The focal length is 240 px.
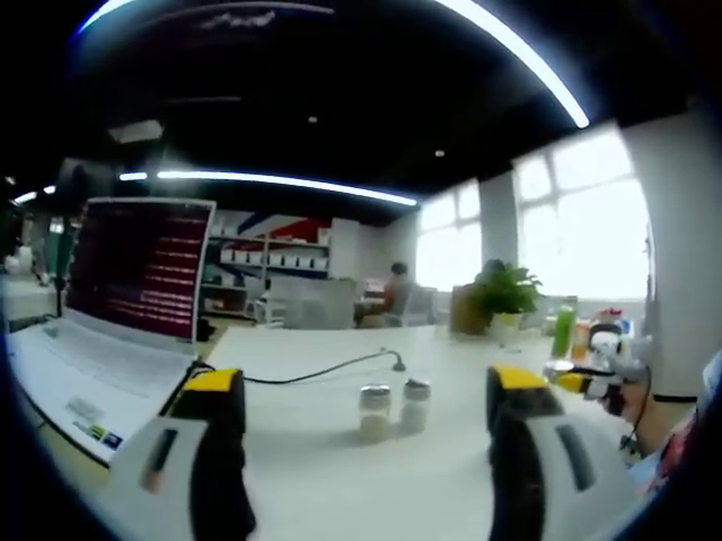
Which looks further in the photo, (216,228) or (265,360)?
(216,228)

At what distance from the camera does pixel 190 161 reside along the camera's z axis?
2.828 m

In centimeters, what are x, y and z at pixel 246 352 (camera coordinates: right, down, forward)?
(-38.8, 27.1, 65.3)

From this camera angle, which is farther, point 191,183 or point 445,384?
point 191,183

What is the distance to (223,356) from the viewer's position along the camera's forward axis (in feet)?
1.866

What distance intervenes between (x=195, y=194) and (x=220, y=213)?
768 millimetres

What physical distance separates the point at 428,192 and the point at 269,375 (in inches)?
168.25

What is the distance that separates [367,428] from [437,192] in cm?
420.5

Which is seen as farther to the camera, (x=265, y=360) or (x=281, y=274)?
(x=281, y=274)

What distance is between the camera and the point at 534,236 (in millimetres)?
2222

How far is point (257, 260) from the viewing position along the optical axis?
4.586m

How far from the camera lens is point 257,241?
4663 millimetres

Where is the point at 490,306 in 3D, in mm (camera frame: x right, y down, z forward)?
(587, 182, 1008)

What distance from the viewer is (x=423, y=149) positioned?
2.646 m

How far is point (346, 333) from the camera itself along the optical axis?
1.139 meters

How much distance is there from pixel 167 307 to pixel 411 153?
3104 millimetres

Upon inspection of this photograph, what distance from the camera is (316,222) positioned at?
521.4cm
